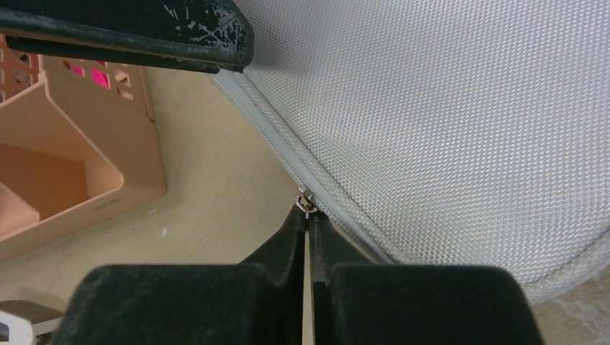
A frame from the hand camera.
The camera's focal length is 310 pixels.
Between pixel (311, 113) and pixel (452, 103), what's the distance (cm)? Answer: 5.1 centimetres
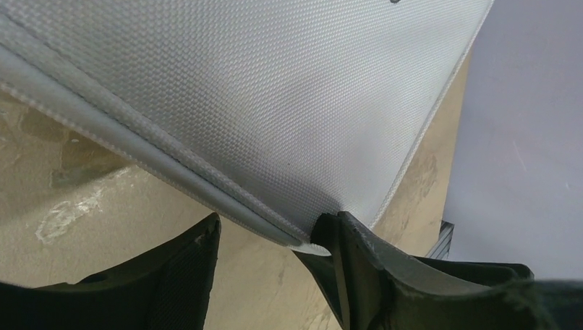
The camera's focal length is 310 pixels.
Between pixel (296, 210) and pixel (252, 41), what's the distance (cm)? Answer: 7.2 centimetres
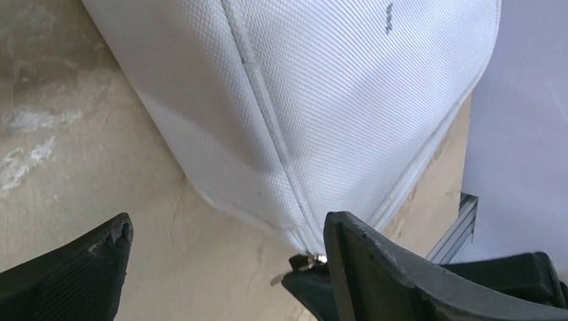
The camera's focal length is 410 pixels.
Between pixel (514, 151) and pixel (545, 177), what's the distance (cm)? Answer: 5.7 centimetres
